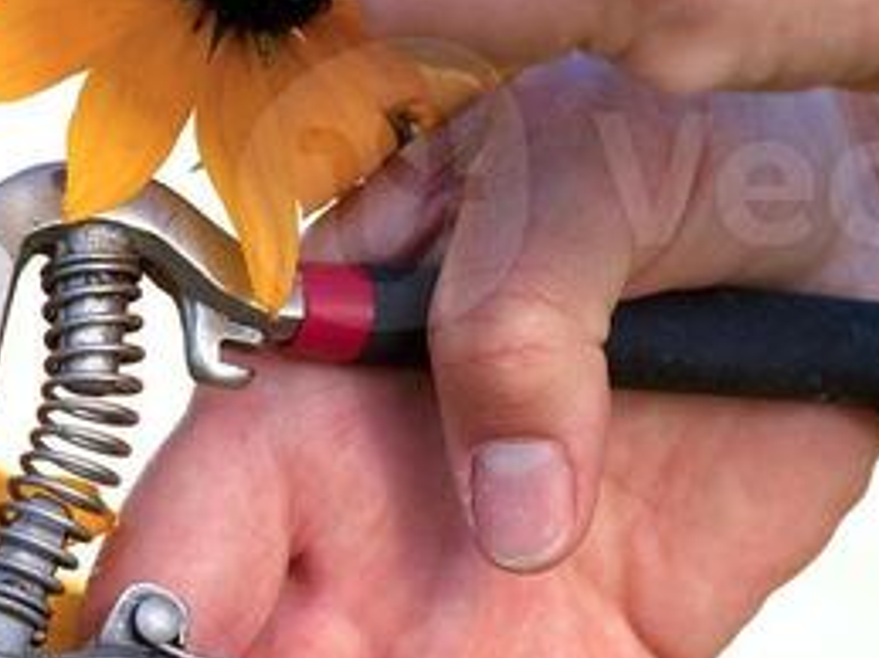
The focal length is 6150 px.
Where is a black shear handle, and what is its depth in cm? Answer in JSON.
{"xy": [721, 347], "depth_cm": 70.8}
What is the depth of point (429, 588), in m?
0.702
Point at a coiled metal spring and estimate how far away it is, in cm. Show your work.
Position in the image: (66, 442)
Edges: (8, 649), (120, 232)
Size in pixels = sqrt((120 - 8)^2 + (649 - 232)^2) = 432 px
Actual size ≈ 4.5 cm
Depth = focal length * actual size / size in pixels = 6150 * 4.5 / 432 = 64.1 cm
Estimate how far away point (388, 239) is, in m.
0.703
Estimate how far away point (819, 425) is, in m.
0.733
